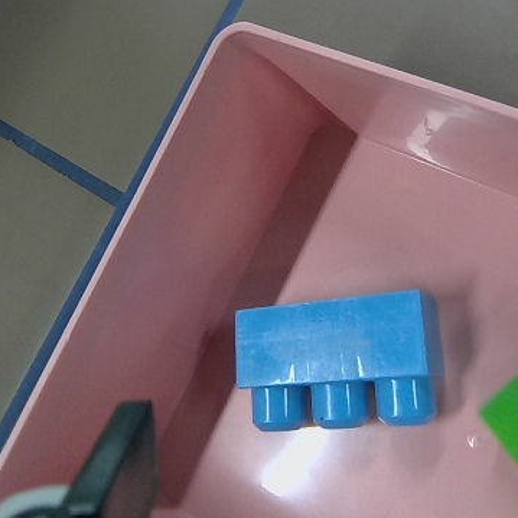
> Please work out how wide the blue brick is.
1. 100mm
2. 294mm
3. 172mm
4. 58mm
4.
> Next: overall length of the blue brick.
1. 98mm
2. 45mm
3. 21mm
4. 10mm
1.
